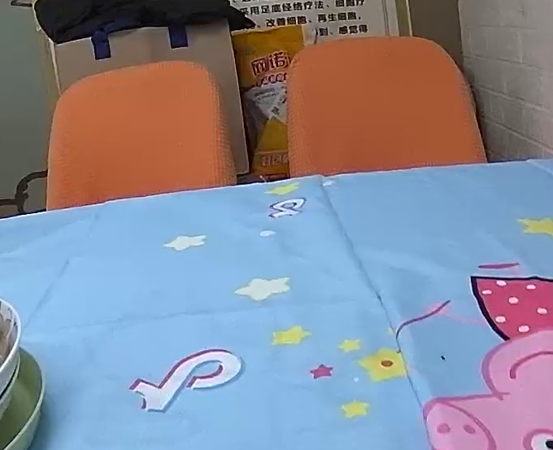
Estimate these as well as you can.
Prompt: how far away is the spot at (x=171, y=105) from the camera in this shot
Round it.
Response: About 1.08m.

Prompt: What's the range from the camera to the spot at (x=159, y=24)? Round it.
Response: About 1.32m.

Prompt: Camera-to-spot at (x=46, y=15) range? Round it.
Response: About 1.33m.

